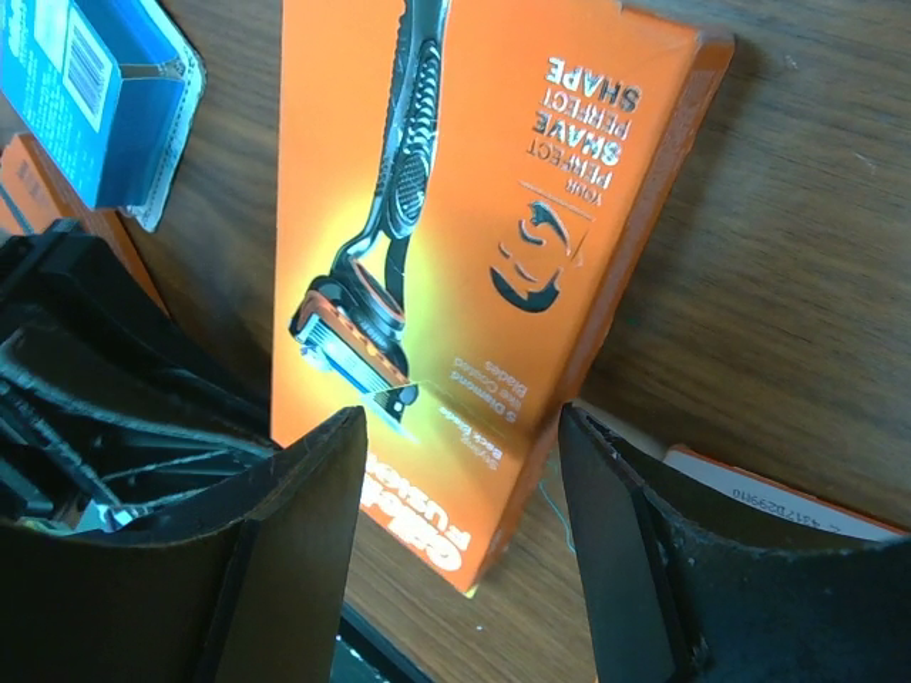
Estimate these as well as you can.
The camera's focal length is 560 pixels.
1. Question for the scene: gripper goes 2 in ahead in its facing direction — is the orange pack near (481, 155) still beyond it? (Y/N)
N.
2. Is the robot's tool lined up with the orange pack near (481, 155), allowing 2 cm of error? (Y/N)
N.
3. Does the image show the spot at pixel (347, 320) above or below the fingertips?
Above.
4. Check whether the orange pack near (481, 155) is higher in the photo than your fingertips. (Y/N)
Y.
